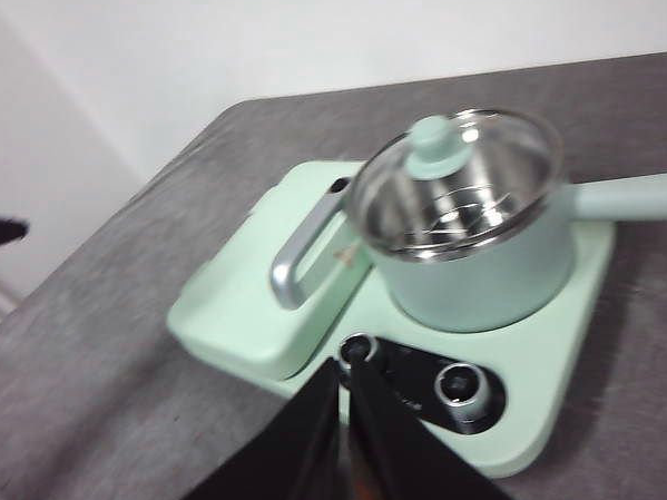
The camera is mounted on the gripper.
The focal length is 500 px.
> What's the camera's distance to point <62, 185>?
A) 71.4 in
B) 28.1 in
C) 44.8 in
C
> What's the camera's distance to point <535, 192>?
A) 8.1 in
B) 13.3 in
B
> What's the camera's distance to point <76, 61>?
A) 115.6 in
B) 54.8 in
B
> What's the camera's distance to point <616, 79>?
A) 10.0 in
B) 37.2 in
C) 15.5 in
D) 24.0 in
D
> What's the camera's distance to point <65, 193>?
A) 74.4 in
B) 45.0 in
B
